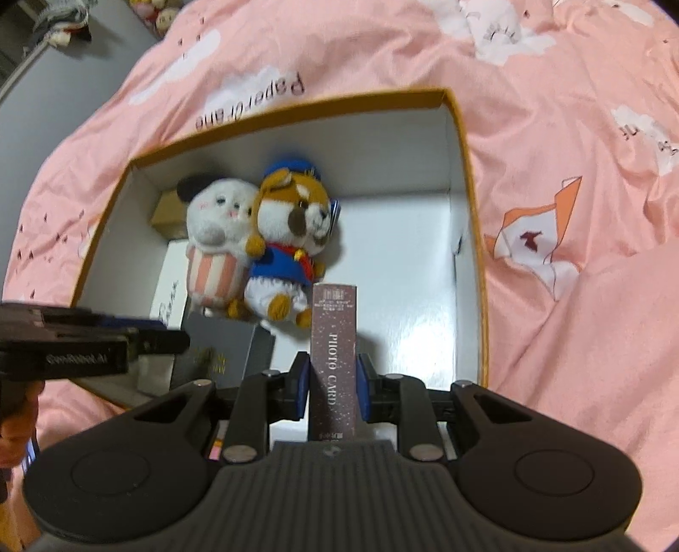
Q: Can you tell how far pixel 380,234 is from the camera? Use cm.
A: 26.8 centimetres
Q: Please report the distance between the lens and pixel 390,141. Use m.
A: 0.213 metres
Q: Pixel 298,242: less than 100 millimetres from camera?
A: No
